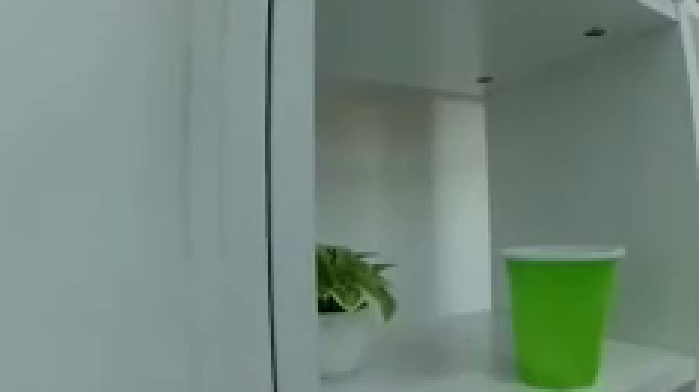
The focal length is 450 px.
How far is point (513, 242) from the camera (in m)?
0.41
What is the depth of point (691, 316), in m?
0.26
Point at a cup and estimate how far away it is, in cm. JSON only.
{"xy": [554, 319], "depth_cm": 22.6}
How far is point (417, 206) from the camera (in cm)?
51.1
